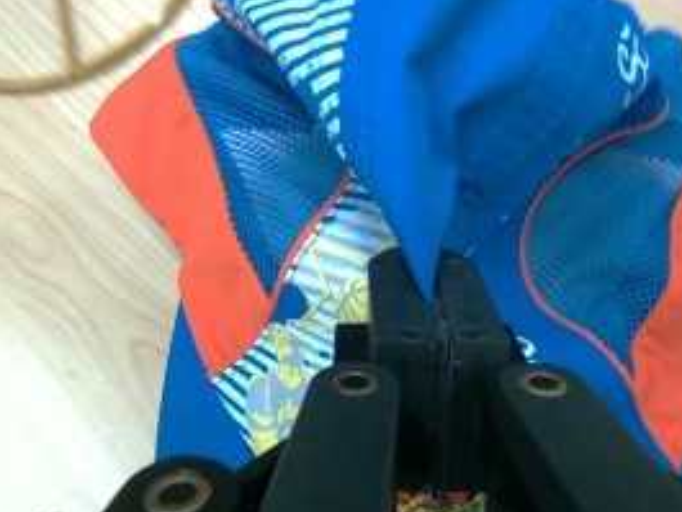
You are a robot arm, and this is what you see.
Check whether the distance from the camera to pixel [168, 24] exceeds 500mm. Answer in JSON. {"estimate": false}
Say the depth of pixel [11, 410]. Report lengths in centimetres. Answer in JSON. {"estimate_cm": 22.4}
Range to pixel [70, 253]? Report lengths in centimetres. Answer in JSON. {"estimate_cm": 23.5}
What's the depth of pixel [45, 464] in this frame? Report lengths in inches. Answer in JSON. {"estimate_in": 8.6}
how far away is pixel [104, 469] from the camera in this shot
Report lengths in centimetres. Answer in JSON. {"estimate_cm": 21.4}
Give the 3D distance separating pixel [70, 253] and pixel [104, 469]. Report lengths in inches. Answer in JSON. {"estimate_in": 3.4}
